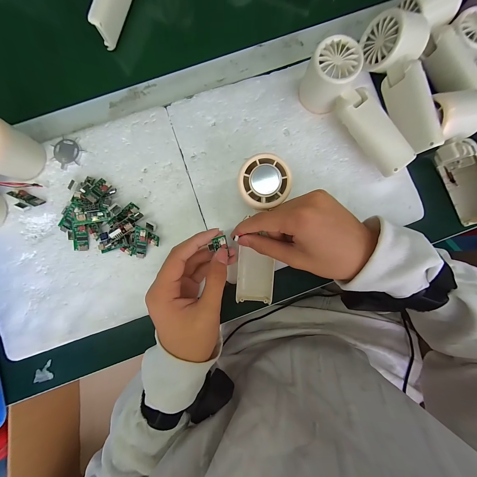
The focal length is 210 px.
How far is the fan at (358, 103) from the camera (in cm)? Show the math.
Edges: (319, 43), (388, 177)
True size ≈ 17.8 cm
Apparent size = √((388 - 319)² + (177 - 43)²) = 151 px
Depth = focal length × true size / apparent size = 210 × 17.8 / 151 = 24.8 cm
